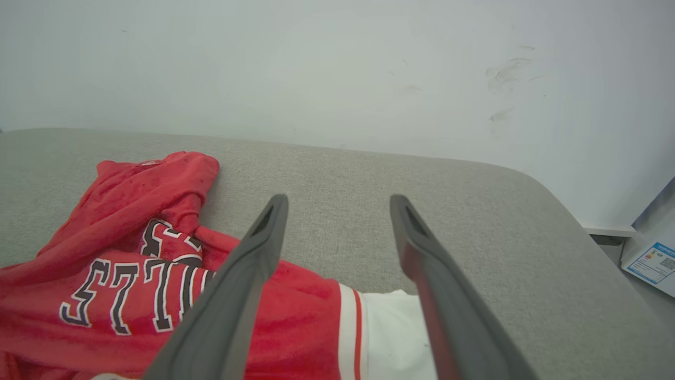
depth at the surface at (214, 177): 32.8 centimetres
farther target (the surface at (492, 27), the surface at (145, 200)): The surface at (492, 27)
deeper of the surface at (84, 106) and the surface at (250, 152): The surface at (84, 106)
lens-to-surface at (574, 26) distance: 46.0 centimetres
